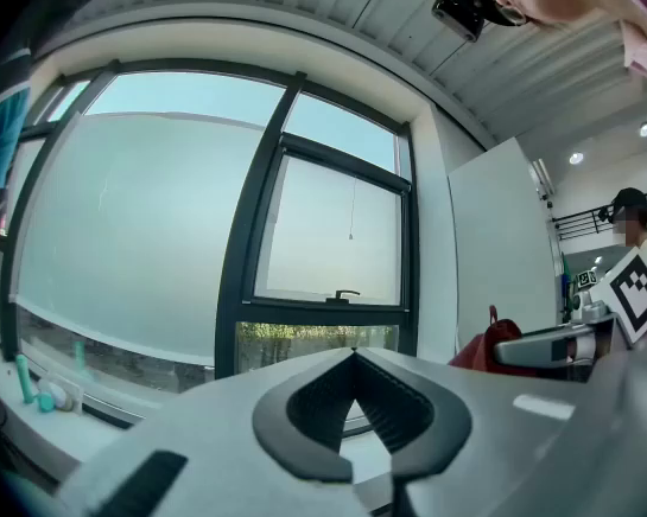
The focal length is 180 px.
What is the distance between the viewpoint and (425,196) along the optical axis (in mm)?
986

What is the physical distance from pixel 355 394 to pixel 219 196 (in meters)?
0.895

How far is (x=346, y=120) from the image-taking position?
106.9cm

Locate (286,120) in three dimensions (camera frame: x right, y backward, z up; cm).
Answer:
(-22.0, -84.9, 75.3)

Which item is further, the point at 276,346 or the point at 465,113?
the point at 465,113

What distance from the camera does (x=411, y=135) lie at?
114.8cm

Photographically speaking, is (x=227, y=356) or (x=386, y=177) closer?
(x=227, y=356)

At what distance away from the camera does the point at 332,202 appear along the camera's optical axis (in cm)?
96.3

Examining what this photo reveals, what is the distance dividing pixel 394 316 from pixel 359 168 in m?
0.845

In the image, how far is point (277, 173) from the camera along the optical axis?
0.806m

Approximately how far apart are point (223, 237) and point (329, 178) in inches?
24.99

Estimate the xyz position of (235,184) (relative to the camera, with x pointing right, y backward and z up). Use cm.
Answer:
(-41.2, -77.7, 34.2)

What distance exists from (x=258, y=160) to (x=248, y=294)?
581 mm

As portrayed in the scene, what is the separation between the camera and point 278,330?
2.533ft

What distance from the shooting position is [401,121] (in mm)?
1206

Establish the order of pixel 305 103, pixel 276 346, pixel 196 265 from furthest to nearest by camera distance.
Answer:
pixel 305 103
pixel 276 346
pixel 196 265

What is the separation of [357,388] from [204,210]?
2.888 feet

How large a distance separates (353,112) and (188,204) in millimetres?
1223

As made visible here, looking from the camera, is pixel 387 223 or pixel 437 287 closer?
pixel 437 287

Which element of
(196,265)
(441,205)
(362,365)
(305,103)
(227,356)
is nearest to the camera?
(362,365)

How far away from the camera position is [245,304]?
687 millimetres

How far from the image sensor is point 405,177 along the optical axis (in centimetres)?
109.5

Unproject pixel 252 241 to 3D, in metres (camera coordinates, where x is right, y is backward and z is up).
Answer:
(-0.291, -0.720, 0.070)
